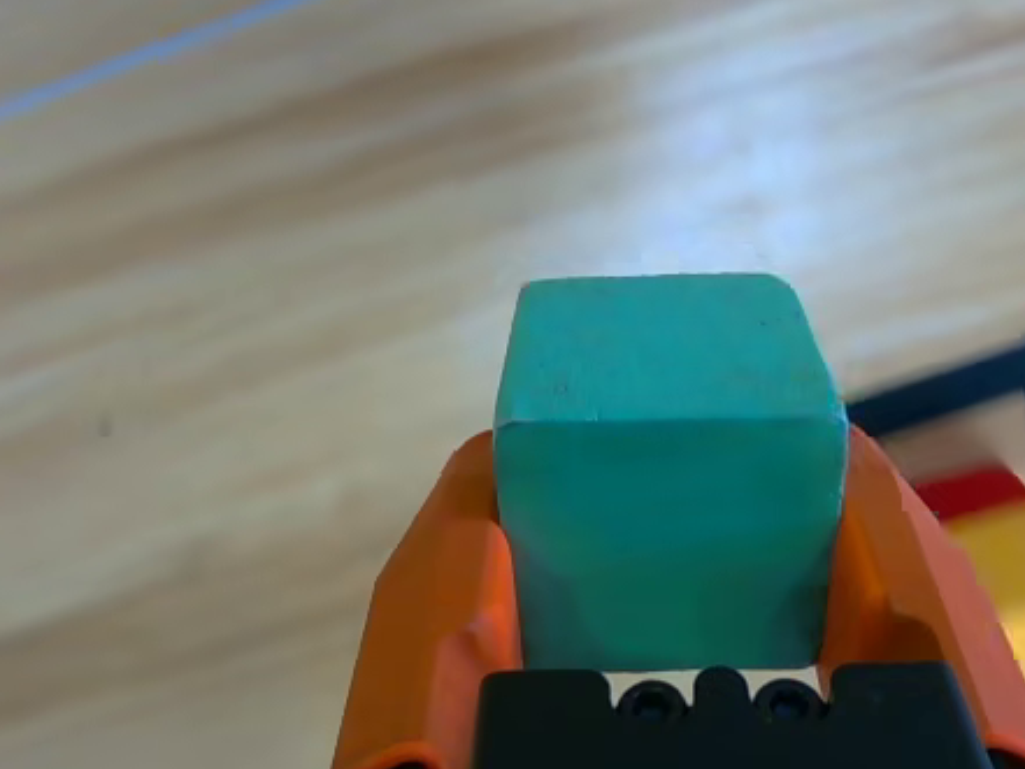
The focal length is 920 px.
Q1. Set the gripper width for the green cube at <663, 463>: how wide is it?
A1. ~42 mm

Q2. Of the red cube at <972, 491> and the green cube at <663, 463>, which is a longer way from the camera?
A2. the red cube

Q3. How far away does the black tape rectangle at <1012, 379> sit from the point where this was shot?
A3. ~280 mm

